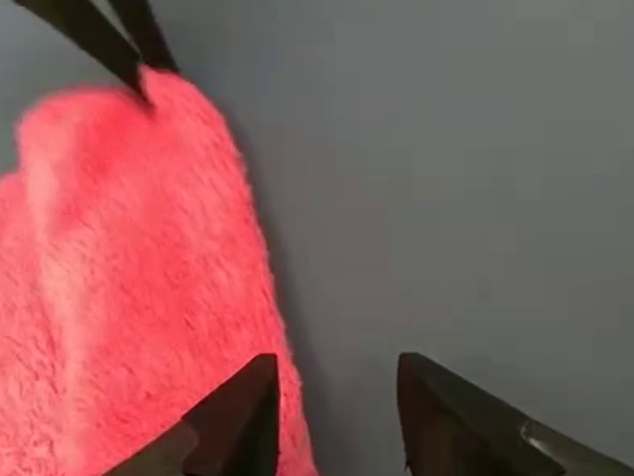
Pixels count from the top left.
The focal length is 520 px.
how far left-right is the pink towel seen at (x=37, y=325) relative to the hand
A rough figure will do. Left 9 centimeters
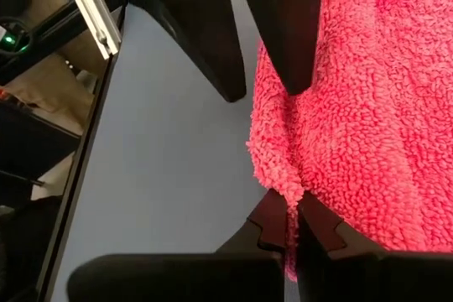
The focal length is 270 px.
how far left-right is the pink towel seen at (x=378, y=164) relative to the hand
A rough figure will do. Right 3 centimeters
